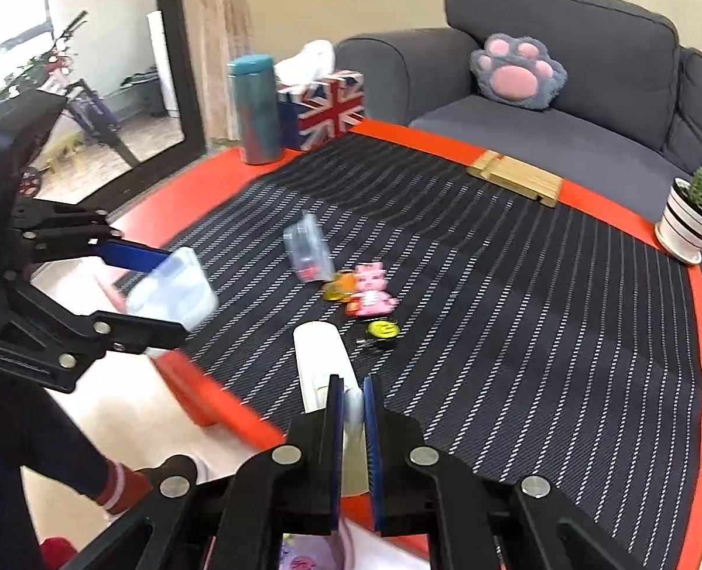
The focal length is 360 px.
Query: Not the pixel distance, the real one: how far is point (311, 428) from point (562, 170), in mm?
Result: The distance is about 690 mm.
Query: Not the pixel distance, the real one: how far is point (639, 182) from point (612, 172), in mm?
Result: The distance is about 78 mm.
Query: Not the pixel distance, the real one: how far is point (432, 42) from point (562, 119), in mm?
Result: The distance is about 423 mm.
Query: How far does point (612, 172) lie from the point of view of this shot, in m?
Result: About 0.593 m from the camera.
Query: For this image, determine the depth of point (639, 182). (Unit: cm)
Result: 57.7 cm, roughly.
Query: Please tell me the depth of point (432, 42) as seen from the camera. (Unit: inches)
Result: Its depth is about 29.6 in.
